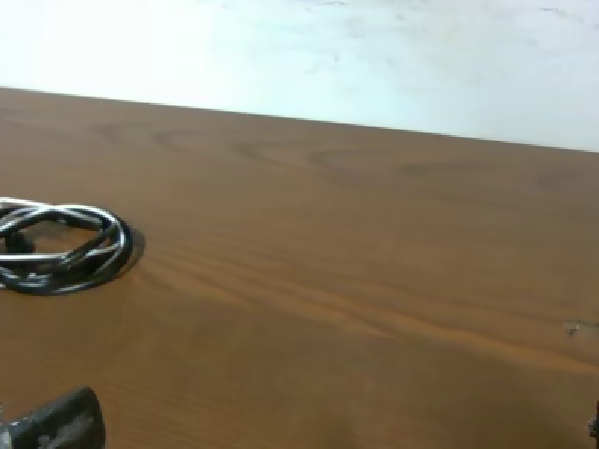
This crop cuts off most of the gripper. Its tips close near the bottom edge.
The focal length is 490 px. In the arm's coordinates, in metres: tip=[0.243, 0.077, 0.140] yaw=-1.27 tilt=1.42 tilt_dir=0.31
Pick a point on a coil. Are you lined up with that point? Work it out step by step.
Coil: pixel (41, 220)
Spot straight below the gripper: below the picture
Error right in the picture ≈ -0.251 m
Error up in the picture ≈ 0.291 m
Picture right, in the arm's axes = (cos(yaw), sin(yaw)) = (cos(-1.27), sin(-1.27)) = (0.296, -0.955)
Picture up, in the arm's axes = (-sin(yaw), cos(yaw)) = (0.955, 0.296)
Move = error right × picture right + error up × picture up = -0.251 × (0.296, -0.955) + 0.291 × (0.955, 0.296) = (0.204, 0.326) m
Target = tip + move = (0.243, 0.077) + (0.204, 0.326) = (0.447, 0.403) m
Length of the move = √(0.204² + 0.326²) = 0.385 m
Lined up (within 0.02 m)? 0.385 ≥ 0.02, so no
